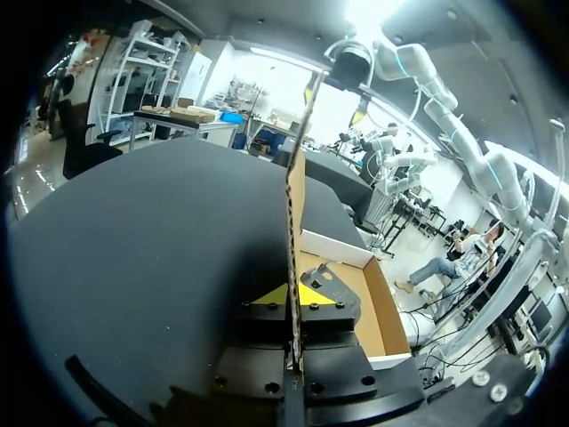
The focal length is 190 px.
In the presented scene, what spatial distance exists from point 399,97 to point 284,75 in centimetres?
278.7

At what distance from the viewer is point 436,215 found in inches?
174.58

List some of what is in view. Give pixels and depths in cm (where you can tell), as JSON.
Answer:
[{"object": "stand", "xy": [326, 277], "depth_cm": 26.2}, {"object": "lid", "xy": [292, 214]}]

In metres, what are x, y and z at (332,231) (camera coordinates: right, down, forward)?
(0.091, 0.027, 0.430)

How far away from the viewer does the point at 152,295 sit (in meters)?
0.143

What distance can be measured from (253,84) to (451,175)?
20.183 feet

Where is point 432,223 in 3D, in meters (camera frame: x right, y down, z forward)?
(4.206, 0.111, 4.507)

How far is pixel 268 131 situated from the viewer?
3926 mm

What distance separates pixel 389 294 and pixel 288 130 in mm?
4369

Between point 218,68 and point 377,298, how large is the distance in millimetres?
5024

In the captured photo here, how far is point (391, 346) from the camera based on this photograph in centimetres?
18.1

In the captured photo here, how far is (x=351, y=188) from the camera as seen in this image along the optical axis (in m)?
1.273

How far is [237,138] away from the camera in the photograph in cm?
361.7

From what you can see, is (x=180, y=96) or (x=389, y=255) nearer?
(x=389, y=255)

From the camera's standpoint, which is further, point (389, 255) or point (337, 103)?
point (337, 103)

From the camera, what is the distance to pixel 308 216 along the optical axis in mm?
448

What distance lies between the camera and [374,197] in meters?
1.992

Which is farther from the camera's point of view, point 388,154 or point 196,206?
point 388,154
